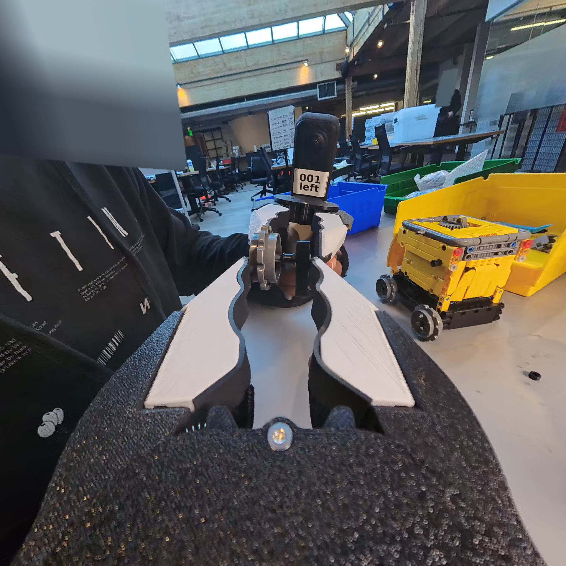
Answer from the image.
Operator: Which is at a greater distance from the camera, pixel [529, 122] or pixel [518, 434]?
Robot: pixel [529, 122]
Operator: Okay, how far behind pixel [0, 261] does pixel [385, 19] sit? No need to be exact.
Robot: 444 centimeters
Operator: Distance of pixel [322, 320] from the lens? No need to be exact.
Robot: 10 centimeters
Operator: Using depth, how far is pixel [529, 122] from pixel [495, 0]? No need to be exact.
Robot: 216 centimeters
